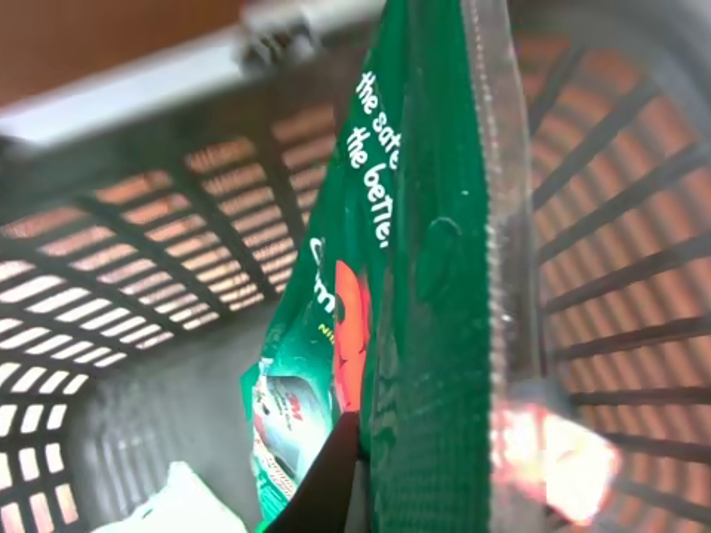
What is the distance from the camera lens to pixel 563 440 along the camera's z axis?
321 millimetres

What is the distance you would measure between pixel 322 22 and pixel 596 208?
176 mm

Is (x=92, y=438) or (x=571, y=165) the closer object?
(x=571, y=165)

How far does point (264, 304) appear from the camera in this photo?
0.37 m

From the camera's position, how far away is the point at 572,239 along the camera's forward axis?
0.28 m

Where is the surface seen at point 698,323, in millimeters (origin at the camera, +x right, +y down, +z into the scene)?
(166, 28, 222)

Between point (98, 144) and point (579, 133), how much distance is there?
0.716 ft

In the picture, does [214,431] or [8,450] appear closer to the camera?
[8,450]

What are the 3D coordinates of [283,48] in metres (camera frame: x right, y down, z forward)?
(-0.025, -0.077, 0.171)

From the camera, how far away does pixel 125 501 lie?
34.5cm

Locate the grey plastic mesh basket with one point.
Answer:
(129, 89)

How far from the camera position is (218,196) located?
0.739 ft

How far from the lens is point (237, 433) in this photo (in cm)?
35.9

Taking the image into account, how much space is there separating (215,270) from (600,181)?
222mm

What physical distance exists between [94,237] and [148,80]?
84 millimetres

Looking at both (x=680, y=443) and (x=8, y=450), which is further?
(x=8, y=450)

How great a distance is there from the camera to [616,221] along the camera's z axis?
0.25m

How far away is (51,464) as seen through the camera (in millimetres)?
332
